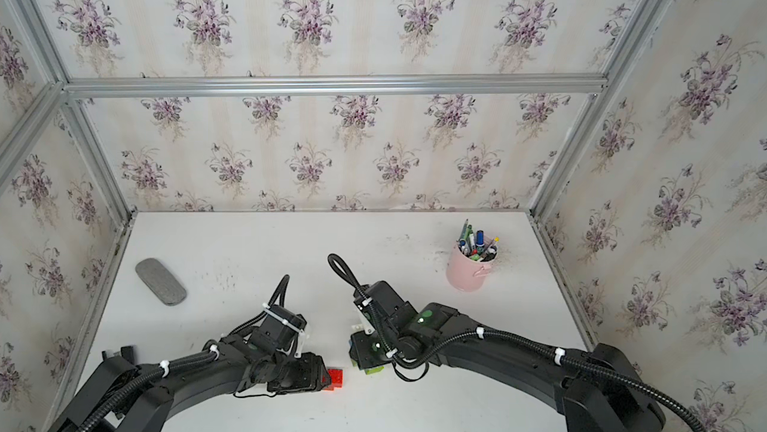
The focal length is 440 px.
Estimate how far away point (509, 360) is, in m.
0.52
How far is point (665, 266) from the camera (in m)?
0.84
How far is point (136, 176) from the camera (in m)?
1.16
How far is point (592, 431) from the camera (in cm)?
44.6
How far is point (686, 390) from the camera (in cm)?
78.1
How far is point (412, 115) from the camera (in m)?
1.05
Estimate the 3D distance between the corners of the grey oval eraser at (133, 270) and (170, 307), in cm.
14.6
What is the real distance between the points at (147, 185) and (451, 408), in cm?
93.3
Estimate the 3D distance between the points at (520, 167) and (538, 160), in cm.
4.7
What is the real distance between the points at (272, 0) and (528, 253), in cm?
85.5
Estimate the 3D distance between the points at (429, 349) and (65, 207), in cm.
85.9
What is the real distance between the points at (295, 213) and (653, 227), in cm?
83.2
